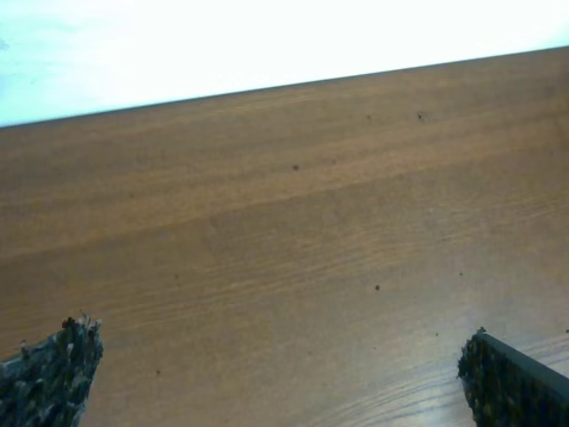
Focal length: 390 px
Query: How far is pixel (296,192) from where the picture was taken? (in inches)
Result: About 18.2 in.
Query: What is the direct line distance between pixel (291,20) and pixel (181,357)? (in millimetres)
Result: roughly 362 mm
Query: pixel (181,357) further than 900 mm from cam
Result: no
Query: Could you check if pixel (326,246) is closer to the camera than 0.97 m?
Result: yes
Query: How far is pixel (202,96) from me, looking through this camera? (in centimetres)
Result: That's 48.0 cm.
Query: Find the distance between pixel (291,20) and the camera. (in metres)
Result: It's about 0.397 m away.
